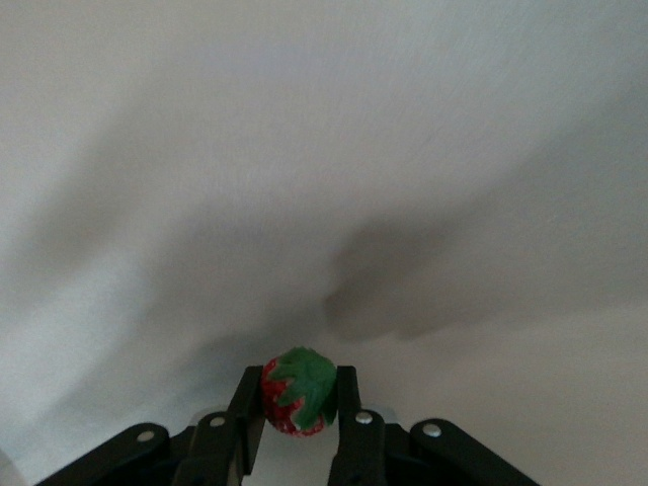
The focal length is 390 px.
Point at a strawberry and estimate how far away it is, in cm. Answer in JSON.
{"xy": [300, 394], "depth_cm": 14.1}
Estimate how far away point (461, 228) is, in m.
0.172
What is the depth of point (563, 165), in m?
0.156
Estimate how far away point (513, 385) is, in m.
0.190
